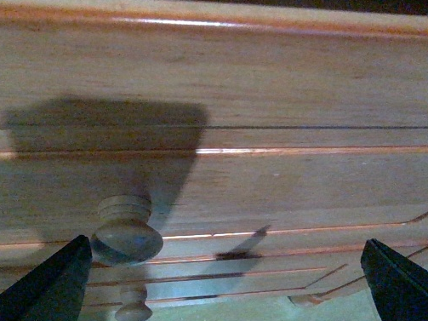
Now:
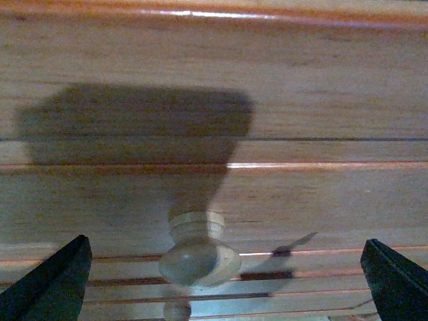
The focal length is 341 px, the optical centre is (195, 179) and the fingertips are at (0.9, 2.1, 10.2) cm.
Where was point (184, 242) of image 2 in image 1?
[108, 223]
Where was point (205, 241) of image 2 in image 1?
[126, 222]
